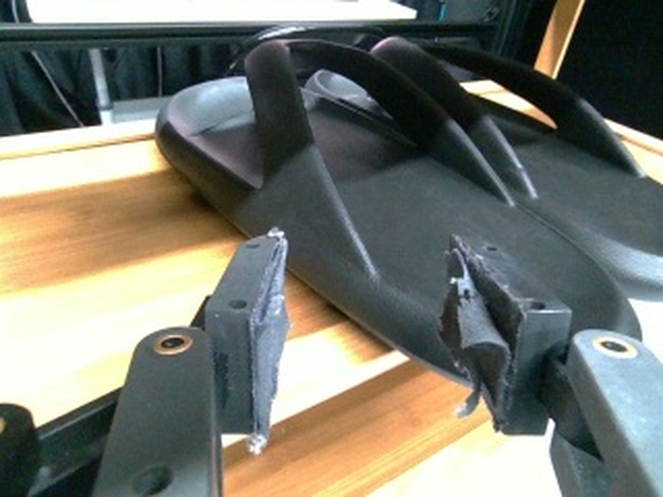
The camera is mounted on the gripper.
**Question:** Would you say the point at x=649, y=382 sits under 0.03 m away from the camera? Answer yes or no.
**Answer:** no

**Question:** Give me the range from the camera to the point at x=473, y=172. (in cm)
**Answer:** 21.7 cm, roughly.

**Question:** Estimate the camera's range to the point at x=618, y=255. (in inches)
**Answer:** Maybe 7.2 in.

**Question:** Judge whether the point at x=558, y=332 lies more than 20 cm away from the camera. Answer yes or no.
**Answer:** no

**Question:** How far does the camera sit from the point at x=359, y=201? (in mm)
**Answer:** I'd estimate 199 mm.

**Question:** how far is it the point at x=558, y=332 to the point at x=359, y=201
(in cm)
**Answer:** 13.1 cm

